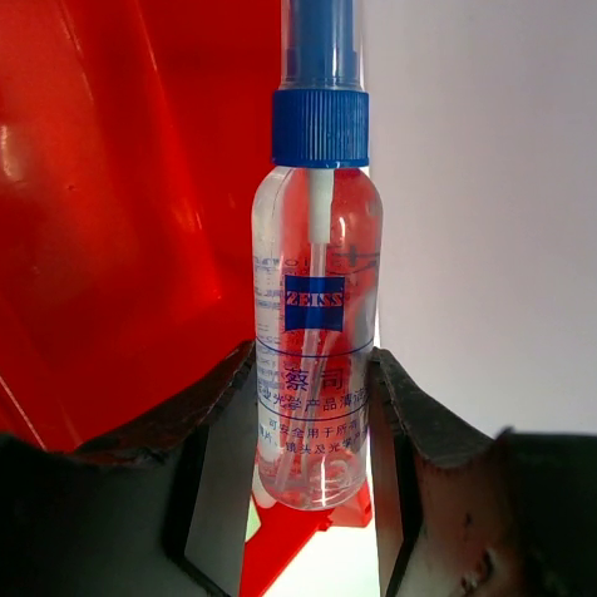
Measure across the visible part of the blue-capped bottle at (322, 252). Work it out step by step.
Physical span ≈ 3.0 cm
Edge pixels: (253, 252), (379, 252)
Apparent span = 379 - 253 = 126 px
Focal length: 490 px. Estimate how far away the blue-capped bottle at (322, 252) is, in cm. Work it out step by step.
Distance from the camera = focal length * physical span / apparent span = 490 * 3.0 / 126 = 11.7 cm
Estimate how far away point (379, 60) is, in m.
0.283
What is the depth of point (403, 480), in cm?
6.6
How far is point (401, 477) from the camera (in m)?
0.067
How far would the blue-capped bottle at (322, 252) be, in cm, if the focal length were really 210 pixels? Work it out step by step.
Distance from the camera = focal length * physical span / apparent span = 210 * 3.0 / 126 = 5.0 cm
